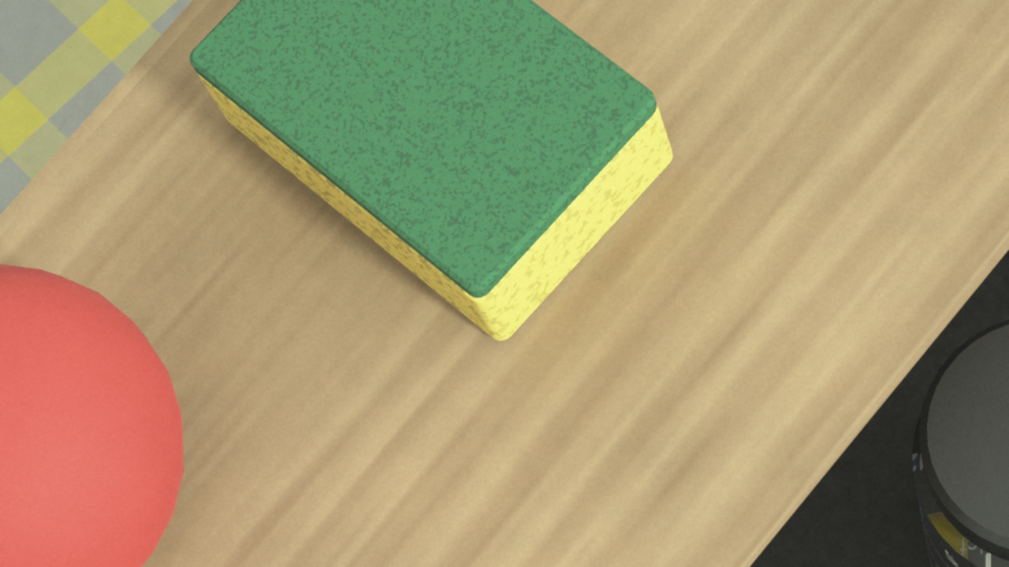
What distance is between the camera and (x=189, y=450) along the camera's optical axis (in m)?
0.71

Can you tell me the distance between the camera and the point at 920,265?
0.69 metres

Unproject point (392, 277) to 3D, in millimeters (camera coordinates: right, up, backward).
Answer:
(-27, 1, -717)

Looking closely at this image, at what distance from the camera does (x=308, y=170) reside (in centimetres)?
70.7

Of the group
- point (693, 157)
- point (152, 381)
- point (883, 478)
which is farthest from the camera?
point (883, 478)

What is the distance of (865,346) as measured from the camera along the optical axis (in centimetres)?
68.9

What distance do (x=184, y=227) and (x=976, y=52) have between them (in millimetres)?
194

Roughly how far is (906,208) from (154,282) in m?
0.18

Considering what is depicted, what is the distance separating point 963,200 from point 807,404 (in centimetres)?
6.1

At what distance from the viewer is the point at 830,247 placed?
27.55 inches

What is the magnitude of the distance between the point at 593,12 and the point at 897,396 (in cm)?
17.1

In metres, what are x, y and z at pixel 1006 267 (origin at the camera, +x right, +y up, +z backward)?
(0.142, 0.005, -0.851)

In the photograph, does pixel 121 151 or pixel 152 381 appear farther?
pixel 121 151

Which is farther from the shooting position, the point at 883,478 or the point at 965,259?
the point at 883,478

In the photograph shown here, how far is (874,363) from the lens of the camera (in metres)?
0.69

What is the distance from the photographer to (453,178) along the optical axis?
685 millimetres

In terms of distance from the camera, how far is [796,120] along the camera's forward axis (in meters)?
0.71

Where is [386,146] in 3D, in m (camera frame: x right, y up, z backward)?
(-0.027, 0.031, -0.691)

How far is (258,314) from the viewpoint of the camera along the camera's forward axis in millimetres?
720

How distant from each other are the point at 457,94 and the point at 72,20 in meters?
0.47

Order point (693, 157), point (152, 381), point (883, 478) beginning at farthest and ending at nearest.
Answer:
point (883, 478) > point (693, 157) > point (152, 381)

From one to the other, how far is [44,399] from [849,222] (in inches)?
7.55

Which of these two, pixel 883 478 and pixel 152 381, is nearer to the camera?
pixel 152 381
